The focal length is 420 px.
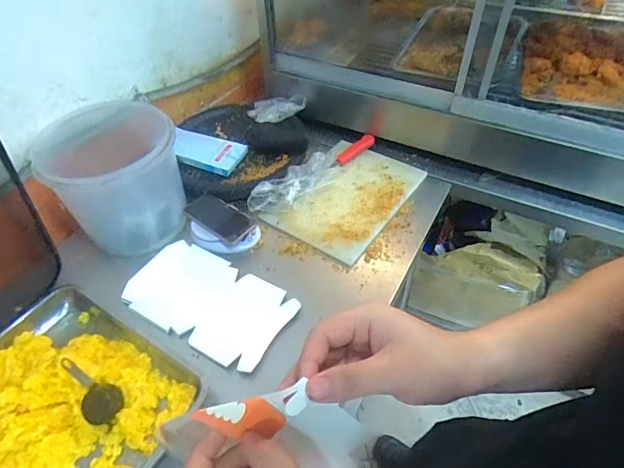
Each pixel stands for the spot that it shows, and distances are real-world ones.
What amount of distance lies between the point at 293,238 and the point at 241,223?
0.12m

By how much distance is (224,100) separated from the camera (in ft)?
4.21

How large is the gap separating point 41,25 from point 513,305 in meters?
1.43

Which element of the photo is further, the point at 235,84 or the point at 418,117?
the point at 235,84

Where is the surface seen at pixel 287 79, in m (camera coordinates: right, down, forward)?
(-0.067, -0.415, 1.141)

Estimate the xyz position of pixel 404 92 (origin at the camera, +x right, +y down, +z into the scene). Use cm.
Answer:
(22.0, -33.8, 101.3)

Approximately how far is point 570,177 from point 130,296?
968 mm

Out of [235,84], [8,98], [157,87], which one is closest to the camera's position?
[8,98]

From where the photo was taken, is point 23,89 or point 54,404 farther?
point 23,89

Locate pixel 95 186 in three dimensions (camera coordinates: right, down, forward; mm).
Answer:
(-385, -85, 753)

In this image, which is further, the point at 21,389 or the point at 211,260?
the point at 211,260

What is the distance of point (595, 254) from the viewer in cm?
119.7

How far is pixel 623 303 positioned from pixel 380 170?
28.54 inches

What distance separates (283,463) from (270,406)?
40mm

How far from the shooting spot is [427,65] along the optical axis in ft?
3.16

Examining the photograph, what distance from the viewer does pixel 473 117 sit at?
0.94 metres

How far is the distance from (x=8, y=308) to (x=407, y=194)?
2.833 feet

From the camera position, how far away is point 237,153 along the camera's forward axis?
1054 mm

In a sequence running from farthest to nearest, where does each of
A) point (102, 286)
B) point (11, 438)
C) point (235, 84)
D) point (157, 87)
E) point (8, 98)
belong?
point (235, 84), point (157, 87), point (102, 286), point (8, 98), point (11, 438)

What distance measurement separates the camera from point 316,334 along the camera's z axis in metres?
0.31

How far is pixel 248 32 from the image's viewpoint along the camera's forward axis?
1218 millimetres

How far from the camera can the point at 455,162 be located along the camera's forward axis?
1048 mm

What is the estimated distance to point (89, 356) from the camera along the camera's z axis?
2.360ft
